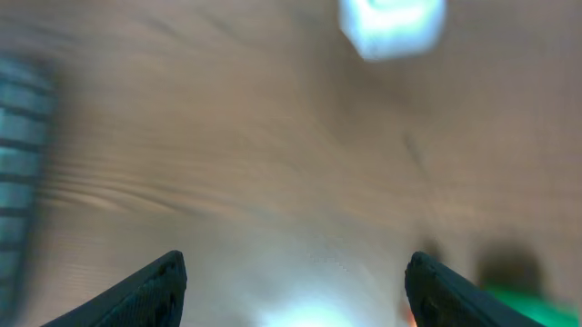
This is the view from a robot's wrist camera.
Which way should you move, and how far in each direction, so you point directly at the scanner @ <392, 25>?
11.1 cm right and 6.6 cm up, then it's aligned.
Measured only along the gripper's pointing direction, how far away from the fingertips is the scanner @ <392, 25>?
Approximately 29.4 cm.
